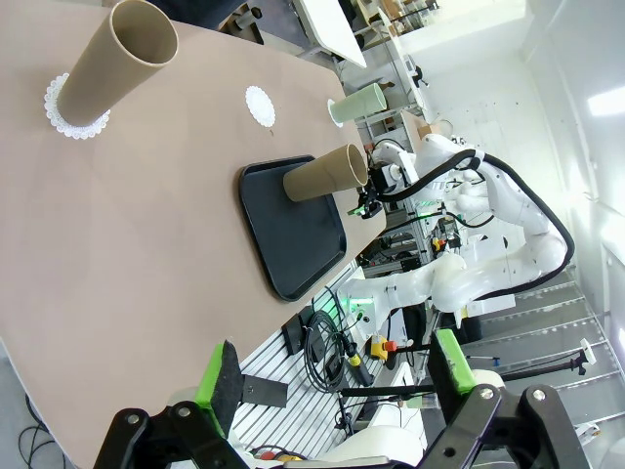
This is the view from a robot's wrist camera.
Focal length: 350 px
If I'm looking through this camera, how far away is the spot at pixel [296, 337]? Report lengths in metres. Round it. The depth is 0.88 m.
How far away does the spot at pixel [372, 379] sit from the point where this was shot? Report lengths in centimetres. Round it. Maybe 116 cm.
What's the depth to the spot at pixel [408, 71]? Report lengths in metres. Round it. Depth: 3.14 m.
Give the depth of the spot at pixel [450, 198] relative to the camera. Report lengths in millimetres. Maybe 2515 mm.
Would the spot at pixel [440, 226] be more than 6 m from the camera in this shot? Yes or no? No.
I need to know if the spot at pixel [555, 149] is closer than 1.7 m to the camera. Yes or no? No.
